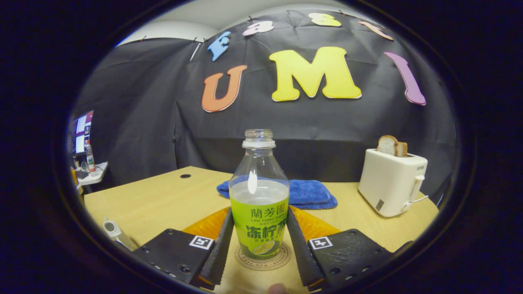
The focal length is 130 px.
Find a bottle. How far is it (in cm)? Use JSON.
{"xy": [258, 183], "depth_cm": 11.1}
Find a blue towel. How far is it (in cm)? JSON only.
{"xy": [311, 196], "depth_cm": 32.7}
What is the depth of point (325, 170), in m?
0.43
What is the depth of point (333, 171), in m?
0.42
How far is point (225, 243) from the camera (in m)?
0.08
